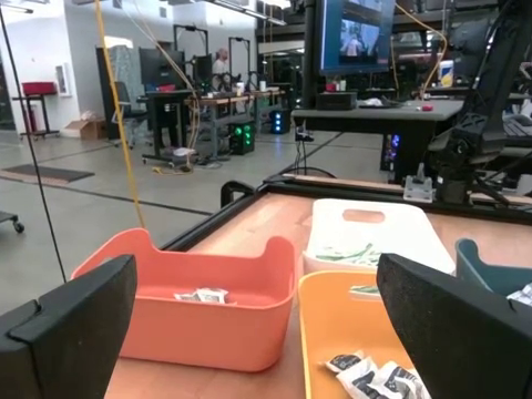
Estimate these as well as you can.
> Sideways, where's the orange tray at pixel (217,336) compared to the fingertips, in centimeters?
left: 1.5 cm
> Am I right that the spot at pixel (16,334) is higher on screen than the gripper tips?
no
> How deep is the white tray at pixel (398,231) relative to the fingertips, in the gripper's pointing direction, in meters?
0.319 m
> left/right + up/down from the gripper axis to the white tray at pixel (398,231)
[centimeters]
right: 21.2 cm, down: 13.3 cm
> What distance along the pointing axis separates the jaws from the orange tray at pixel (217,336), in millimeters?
144 mm
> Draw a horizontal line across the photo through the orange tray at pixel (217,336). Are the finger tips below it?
no
